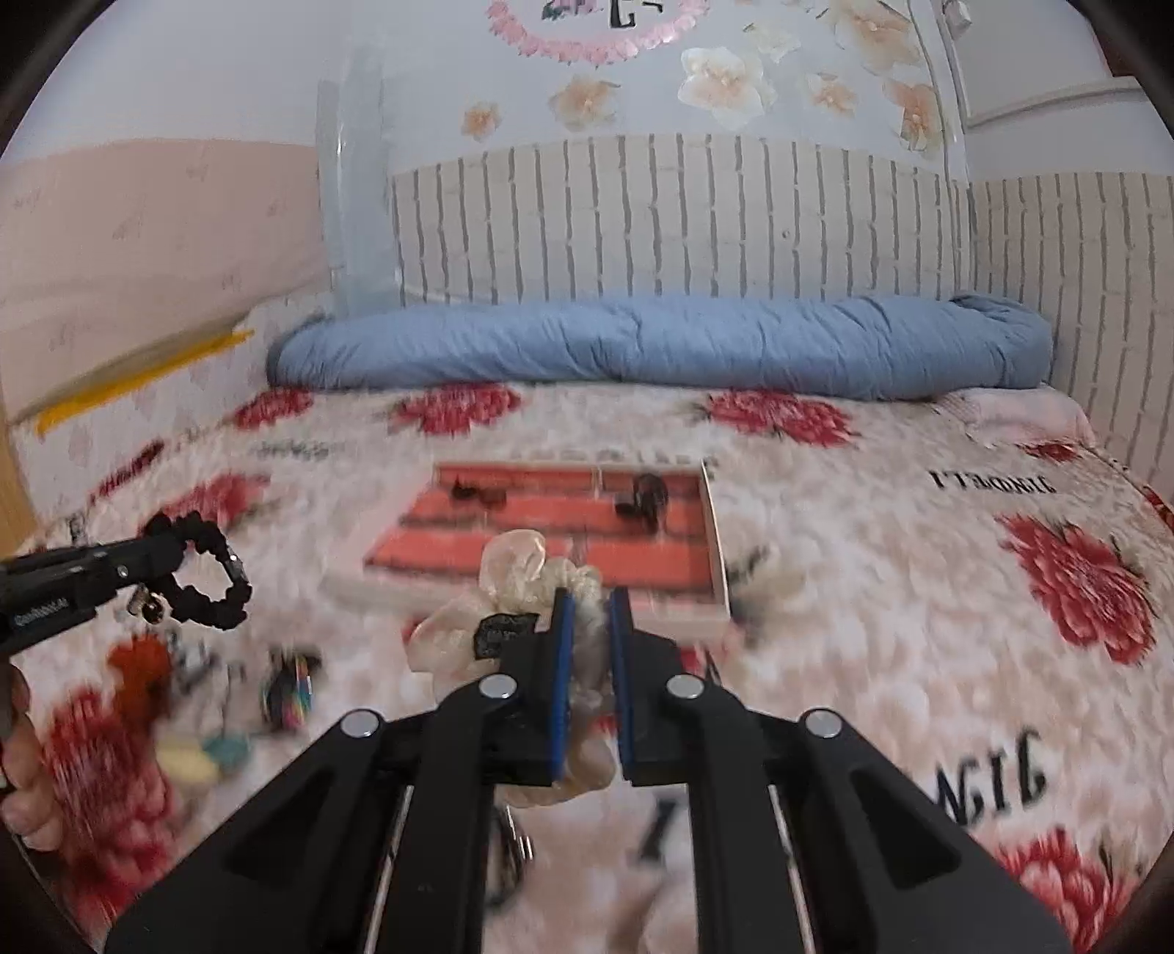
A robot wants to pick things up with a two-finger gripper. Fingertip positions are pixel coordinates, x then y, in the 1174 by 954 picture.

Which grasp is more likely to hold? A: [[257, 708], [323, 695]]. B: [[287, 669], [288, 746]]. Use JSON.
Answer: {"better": "A", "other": "finger_hits_object"}

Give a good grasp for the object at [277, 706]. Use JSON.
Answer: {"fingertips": [[257, 689], [331, 681]]}

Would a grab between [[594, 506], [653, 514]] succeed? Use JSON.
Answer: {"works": false, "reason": "finger_hits_object"}

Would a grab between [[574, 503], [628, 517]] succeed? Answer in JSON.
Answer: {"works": false, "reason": "misses"}

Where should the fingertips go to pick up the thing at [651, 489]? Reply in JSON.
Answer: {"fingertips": [[620, 498], [677, 509]]}

